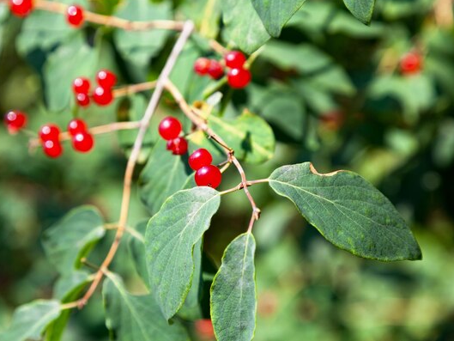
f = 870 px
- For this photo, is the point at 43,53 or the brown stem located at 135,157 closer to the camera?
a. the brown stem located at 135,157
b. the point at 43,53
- a
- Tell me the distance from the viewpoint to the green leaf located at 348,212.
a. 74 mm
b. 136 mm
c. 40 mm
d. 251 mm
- d
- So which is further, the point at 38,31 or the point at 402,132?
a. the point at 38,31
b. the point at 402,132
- b
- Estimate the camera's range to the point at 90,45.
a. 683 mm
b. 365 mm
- b
